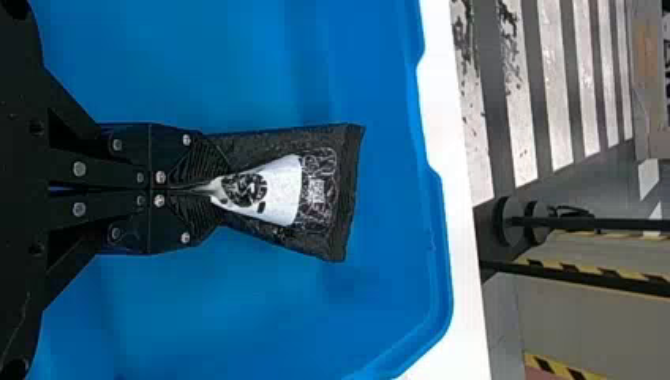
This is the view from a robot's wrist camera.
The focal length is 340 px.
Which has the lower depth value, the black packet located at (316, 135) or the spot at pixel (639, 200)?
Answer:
The black packet located at (316, 135)
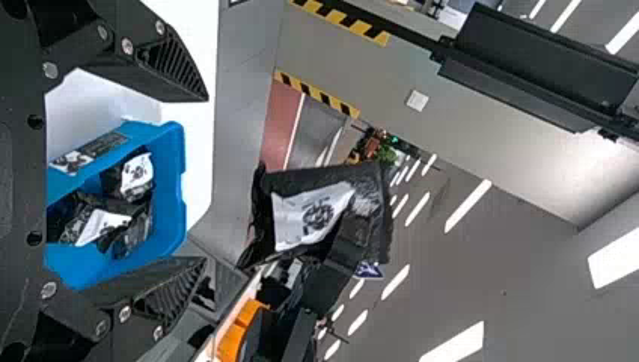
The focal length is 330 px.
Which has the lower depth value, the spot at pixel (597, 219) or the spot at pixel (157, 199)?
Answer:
The spot at pixel (157, 199)
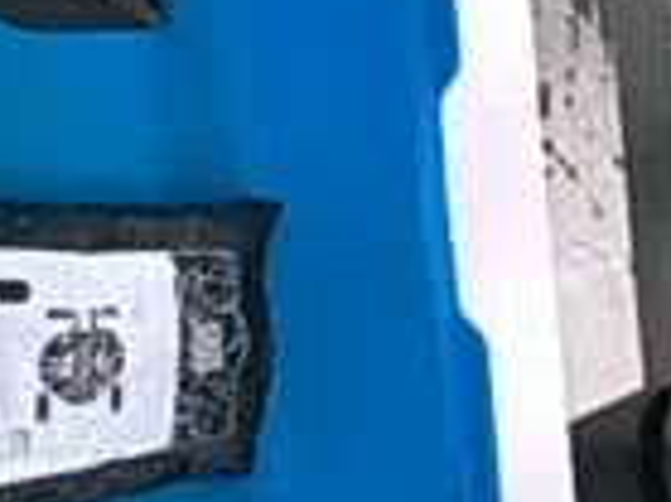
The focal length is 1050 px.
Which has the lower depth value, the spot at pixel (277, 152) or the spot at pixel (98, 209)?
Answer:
The spot at pixel (98, 209)
